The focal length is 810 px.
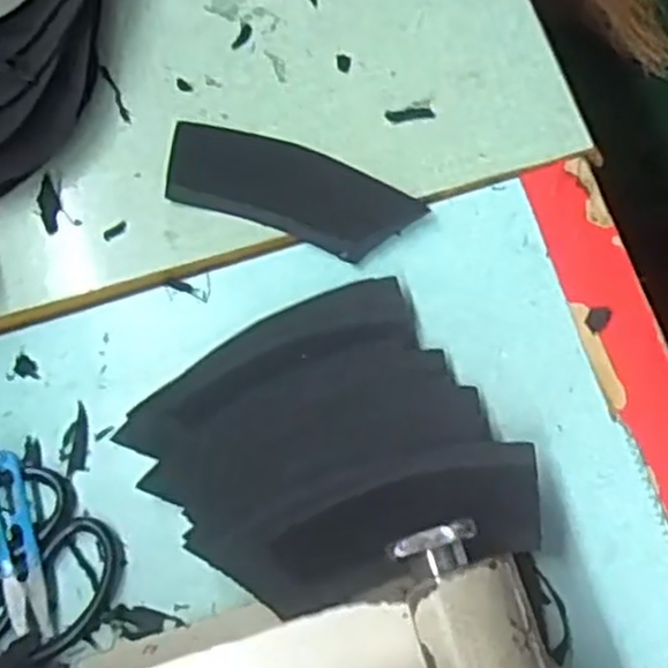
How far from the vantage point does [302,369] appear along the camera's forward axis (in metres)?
0.459

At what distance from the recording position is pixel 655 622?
426mm

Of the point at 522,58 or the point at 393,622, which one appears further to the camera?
the point at 522,58

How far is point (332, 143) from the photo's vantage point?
50.5 centimetres

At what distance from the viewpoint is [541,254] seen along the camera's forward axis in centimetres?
48.5

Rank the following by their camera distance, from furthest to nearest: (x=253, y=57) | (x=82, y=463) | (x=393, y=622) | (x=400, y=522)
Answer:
(x=253, y=57) → (x=82, y=463) → (x=400, y=522) → (x=393, y=622)

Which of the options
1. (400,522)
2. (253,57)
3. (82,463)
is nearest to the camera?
(400,522)

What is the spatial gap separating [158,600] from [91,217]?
22.9 centimetres

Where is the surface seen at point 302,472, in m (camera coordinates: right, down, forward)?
(-0.016, 0.074, 0.434)

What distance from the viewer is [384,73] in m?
0.521

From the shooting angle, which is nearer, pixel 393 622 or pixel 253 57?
pixel 393 622

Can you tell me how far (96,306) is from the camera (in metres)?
0.495

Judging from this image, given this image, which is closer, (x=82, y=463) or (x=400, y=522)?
(x=400, y=522)

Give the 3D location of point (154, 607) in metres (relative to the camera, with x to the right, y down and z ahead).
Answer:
(-0.098, 0.149, 0.447)

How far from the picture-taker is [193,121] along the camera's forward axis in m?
0.517

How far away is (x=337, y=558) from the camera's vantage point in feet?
1.370

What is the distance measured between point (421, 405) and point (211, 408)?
0.119 metres

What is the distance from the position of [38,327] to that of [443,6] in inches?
13.01

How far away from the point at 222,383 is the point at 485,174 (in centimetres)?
20.4

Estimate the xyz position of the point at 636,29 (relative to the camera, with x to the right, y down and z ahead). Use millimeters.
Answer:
(487, -491, 1290)

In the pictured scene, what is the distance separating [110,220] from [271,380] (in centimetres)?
14.3

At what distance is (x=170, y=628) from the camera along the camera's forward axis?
1.444 feet

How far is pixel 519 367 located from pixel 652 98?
103.3 cm
